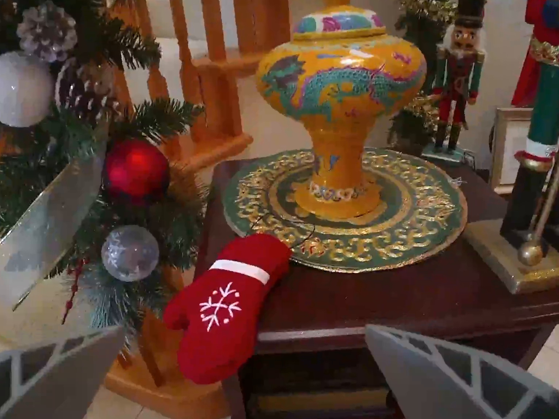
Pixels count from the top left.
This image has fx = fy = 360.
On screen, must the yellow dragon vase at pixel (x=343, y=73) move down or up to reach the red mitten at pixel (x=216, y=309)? down
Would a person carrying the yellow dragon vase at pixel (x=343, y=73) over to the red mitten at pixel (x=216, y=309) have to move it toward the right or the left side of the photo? left
